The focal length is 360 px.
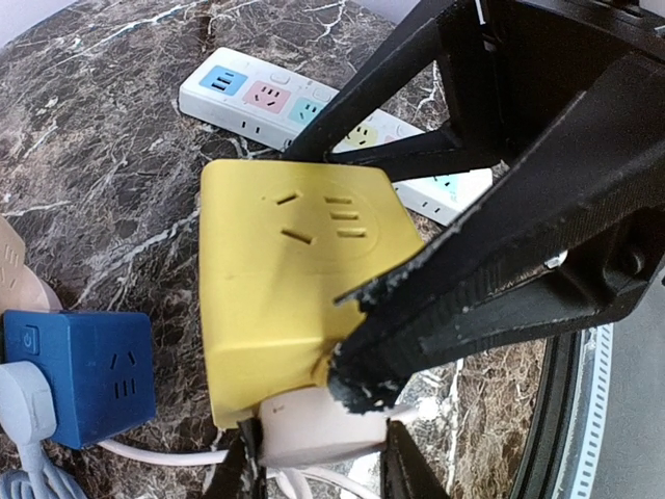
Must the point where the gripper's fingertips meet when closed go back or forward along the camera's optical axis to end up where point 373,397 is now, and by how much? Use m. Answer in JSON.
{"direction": "back", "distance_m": 0.021}

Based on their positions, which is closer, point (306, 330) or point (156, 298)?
point (306, 330)

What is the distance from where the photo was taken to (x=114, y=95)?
0.274 meters

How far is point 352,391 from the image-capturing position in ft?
0.226

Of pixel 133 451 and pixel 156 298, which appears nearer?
pixel 133 451

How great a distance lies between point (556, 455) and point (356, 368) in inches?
12.85

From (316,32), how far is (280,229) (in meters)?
0.427

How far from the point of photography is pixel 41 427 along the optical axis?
10.1cm

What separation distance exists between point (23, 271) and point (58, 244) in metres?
0.046

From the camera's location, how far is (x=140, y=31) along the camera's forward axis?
32.2 cm

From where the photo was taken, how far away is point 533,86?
0.082m

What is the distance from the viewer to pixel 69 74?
0.269m

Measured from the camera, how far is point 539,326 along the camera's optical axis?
69 millimetres

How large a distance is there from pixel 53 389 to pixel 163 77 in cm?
29.9

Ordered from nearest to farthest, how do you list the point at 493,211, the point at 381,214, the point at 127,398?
the point at 493,211 < the point at 381,214 < the point at 127,398

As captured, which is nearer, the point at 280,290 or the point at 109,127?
the point at 280,290

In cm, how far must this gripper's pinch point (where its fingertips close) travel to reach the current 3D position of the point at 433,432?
17.7

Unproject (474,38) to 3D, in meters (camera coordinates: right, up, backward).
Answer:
(0.046, 0.064, -0.088)

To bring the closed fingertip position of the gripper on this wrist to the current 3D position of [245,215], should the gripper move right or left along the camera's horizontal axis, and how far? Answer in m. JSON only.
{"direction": "left", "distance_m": 0.020}

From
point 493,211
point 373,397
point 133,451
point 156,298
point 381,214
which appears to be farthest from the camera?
point 156,298

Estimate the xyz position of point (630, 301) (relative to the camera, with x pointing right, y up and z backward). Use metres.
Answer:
(0.075, -0.012, -0.064)

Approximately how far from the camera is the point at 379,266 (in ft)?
0.263

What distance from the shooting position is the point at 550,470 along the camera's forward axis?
0.778ft

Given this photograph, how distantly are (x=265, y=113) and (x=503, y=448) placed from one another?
0.338m

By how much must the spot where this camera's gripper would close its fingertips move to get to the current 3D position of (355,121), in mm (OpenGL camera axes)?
(7, 93, -9)

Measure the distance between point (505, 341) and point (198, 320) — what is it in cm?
19.3

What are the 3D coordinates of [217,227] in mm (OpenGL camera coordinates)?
(-23, 5, -75)
